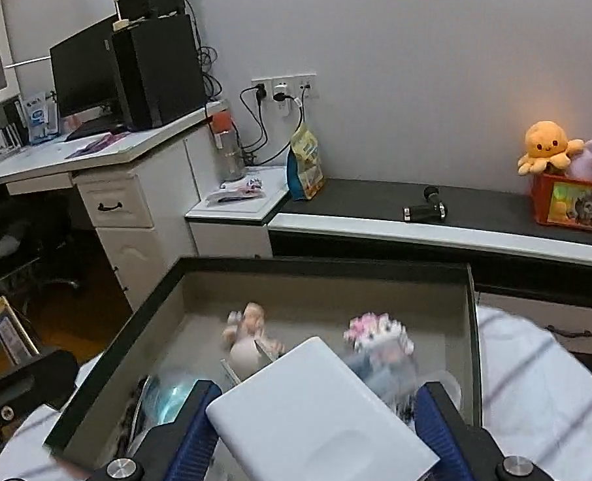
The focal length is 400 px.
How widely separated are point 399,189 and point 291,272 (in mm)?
1028

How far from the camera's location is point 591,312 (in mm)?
891

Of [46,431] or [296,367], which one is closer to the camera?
[296,367]

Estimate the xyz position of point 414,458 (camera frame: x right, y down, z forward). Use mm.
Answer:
(27, 49, 79)

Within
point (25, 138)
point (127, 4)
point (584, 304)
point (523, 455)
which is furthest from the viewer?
point (25, 138)

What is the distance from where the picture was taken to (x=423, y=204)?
3.689 ft

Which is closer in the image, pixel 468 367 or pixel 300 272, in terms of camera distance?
pixel 468 367

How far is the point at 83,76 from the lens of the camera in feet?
4.801

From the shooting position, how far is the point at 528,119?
1.084 m

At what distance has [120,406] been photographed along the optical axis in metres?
0.293

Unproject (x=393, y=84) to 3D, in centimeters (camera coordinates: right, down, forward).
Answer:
(30.6, -51.4, 121.9)

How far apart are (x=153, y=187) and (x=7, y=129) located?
166.6 cm

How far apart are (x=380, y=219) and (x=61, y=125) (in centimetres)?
174.3

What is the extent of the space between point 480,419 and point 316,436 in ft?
0.520

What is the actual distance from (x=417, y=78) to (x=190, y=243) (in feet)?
3.065

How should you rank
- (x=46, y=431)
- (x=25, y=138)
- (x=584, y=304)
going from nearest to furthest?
1. (x=46, y=431)
2. (x=584, y=304)
3. (x=25, y=138)

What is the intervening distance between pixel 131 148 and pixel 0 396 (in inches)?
42.92

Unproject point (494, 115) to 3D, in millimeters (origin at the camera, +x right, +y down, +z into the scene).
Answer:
(618, -414, 1128)

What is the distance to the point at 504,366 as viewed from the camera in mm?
281

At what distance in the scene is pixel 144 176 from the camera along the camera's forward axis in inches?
45.05

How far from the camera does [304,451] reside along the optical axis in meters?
0.081

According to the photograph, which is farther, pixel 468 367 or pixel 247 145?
pixel 247 145

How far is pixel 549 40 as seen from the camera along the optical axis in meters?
0.931
